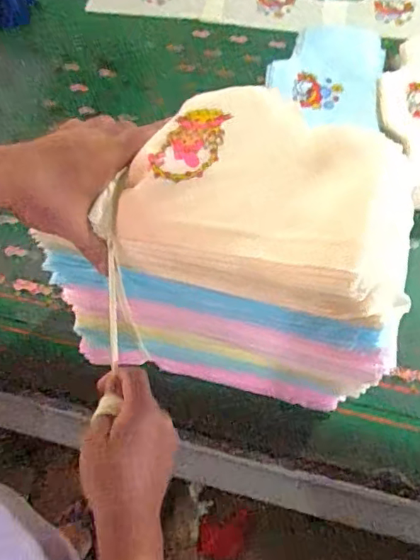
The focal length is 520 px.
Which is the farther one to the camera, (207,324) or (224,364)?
(224,364)

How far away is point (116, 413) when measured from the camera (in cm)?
48.4

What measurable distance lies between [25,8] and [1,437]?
0.81 m

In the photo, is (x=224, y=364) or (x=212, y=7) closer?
(x=224, y=364)

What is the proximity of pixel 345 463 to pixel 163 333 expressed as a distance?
286 millimetres

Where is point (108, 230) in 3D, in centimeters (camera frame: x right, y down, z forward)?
(-9.1, -4.5, 46.6)

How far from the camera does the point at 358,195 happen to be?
367 millimetres

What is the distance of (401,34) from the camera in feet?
3.24

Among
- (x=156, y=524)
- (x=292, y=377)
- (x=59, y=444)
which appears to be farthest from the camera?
(x=59, y=444)

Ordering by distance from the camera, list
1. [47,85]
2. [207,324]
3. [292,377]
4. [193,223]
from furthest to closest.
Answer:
[47,85], [292,377], [207,324], [193,223]

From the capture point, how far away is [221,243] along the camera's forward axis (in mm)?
386

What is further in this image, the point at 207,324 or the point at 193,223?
the point at 207,324

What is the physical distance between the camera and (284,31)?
3.238ft

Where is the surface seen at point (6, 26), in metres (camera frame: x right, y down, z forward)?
(-0.404, -0.504, 1.014)

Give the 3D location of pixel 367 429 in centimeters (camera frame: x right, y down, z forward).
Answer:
(19.7, 18.6, 66.0)

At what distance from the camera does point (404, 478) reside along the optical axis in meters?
0.63

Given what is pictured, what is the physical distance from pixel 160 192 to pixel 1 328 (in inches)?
16.58

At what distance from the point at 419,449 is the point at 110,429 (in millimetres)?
392

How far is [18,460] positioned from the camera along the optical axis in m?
0.67

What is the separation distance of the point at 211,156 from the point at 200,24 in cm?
73.1

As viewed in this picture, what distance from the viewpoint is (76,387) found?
0.71 metres

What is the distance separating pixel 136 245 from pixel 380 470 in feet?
1.40

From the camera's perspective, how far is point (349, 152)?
0.39 meters
